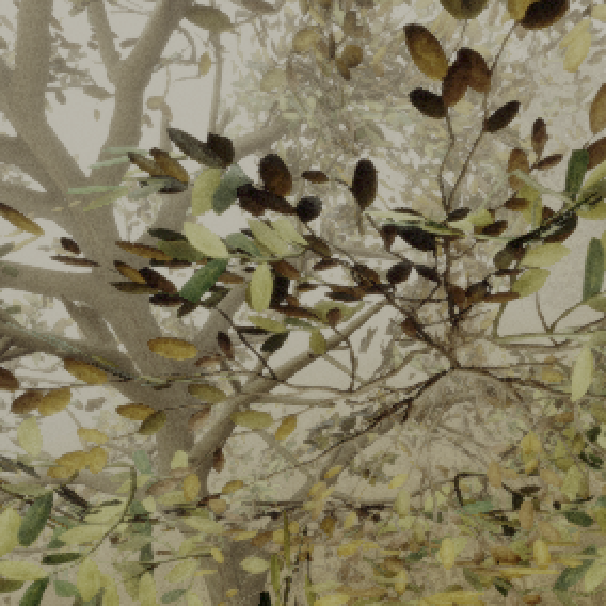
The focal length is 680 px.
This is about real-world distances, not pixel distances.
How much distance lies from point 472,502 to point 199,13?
222 cm

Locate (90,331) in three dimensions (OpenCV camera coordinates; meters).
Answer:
(-1.06, 0.20, 3.89)

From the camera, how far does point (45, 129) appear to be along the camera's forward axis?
4696mm

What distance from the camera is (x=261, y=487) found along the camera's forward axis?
5457 millimetres

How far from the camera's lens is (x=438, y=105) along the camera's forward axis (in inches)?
57.4

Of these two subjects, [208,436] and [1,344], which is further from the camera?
[208,436]

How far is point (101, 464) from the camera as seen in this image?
1.93 meters

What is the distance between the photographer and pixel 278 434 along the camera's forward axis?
1.93 m

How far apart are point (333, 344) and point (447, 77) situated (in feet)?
4.57

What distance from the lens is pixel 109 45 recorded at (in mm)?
4498

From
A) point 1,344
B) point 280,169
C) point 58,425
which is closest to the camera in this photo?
point 280,169

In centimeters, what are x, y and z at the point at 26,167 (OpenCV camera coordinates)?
(-159, -73, 482)

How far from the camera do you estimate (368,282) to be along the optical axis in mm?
1754

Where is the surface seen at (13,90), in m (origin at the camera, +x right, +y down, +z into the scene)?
(-1.55, -1.10, 4.59)

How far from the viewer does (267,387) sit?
3.20 m

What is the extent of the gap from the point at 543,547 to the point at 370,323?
30.8m

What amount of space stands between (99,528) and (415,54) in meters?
1.38

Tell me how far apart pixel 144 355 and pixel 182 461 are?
2.48 m

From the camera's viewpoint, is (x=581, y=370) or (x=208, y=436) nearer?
(x=581, y=370)

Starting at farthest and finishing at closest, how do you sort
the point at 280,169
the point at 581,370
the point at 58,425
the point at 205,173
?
1. the point at 58,425
2. the point at 581,370
3. the point at 205,173
4. the point at 280,169

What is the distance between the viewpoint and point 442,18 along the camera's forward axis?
116 inches

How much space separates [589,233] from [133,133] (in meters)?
13.6

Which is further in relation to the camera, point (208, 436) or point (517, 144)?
point (517, 144)
